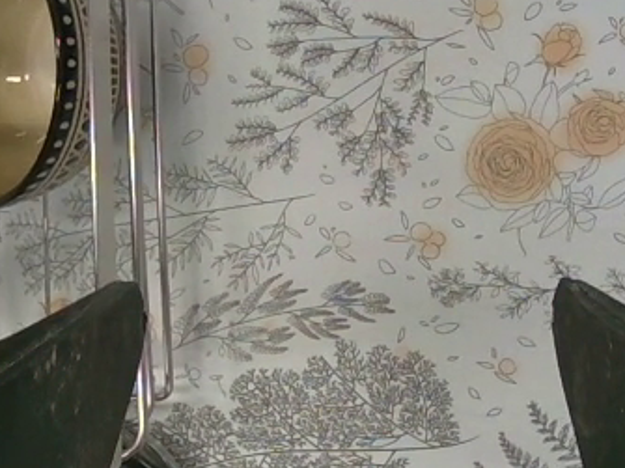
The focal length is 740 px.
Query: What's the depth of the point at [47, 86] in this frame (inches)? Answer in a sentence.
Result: It's 10.7 in away.
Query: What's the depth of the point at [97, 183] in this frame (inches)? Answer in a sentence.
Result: It's 9.8 in away.
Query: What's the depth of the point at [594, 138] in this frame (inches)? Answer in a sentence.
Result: It's 12.5 in away.
